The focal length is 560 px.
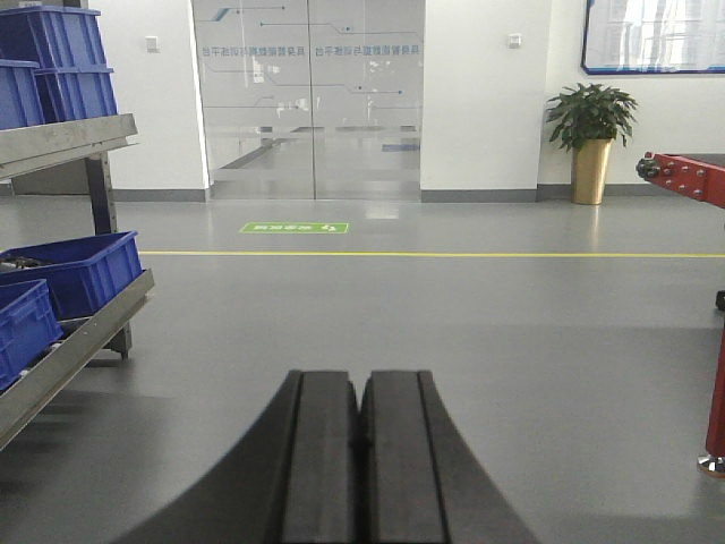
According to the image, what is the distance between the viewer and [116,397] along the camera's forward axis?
1.834 m

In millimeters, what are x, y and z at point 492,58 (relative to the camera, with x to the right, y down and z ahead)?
(1074, -1423, 4271)

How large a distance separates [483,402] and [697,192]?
0.873 meters

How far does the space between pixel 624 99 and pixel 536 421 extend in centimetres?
342.6

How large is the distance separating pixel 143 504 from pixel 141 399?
49.3cm

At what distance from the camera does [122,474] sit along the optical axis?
4.850 ft

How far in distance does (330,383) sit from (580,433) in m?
1.711

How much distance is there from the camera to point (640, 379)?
6.195 ft

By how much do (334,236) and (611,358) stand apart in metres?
1.963

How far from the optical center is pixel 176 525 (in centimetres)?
7.5

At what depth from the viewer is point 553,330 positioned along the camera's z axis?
2.250 meters

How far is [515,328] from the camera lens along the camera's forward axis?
2266 millimetres

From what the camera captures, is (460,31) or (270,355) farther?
(460,31)

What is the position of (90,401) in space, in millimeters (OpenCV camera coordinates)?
(-830, 495, 1815)

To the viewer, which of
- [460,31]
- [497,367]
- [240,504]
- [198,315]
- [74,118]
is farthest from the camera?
[460,31]

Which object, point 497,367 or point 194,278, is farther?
point 194,278

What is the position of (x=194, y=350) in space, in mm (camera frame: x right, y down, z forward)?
(-583, 390, 2121)

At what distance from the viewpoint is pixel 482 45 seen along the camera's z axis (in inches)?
167.38

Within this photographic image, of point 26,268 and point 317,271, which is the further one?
point 317,271

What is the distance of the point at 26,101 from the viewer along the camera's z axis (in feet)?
4.318

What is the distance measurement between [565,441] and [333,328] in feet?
3.276

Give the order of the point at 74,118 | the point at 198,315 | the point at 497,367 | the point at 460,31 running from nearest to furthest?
1. the point at 74,118
2. the point at 497,367
3. the point at 198,315
4. the point at 460,31

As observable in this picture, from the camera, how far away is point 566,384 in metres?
1.854
